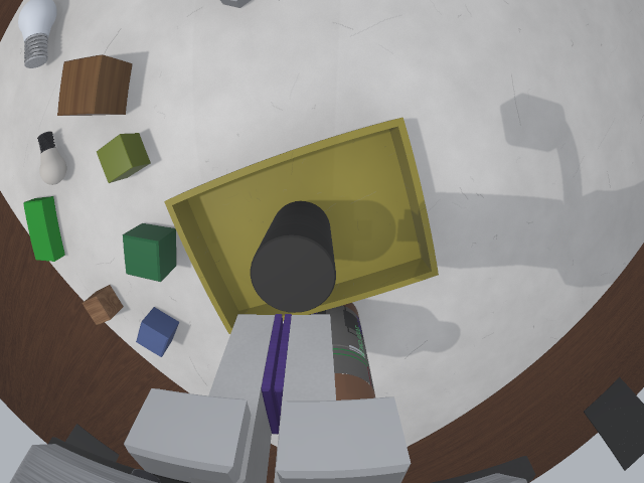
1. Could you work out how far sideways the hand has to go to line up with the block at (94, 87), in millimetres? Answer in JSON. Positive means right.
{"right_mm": -144}
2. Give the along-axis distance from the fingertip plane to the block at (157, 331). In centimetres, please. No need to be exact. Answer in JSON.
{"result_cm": 11}
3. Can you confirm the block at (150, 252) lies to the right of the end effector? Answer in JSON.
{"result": false}
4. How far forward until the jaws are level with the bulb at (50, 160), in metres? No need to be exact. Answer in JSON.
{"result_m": 0.12}
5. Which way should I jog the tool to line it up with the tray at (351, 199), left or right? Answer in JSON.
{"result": "right"}
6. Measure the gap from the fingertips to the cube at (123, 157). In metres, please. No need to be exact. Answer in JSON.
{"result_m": 0.18}
